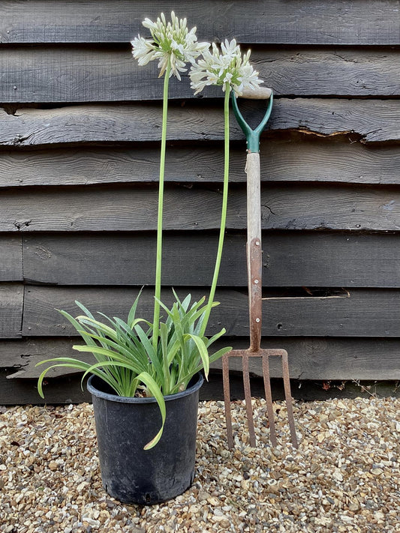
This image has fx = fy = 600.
What's the real length of the garden fork near [255, 291], longest dimension (feet)?
Answer: 3.3
Quick check: width of the black plastic pot near [137, 432] (feet)?
Answer: 0.9
How long is the agapanthus plant near [185, 321], as best you can tell (feet)?
Answer: 3.7
How far off is the garden fork near [255, 291] from whoever took this picture (feet)?
Answer: 5.6
Out of the tall green flower stem near [161, 210] and the pot rim near [142, 400], which has the greater longest dimension?
Answer: tall green flower stem
Give me the depth of the tall green flower stem near [161, 210]. (in feet)
Answer: 5.1
Work out whether the fork tine near [227, 399] or the pot rim near [142, 400] is the more distant one.
Answer: fork tine
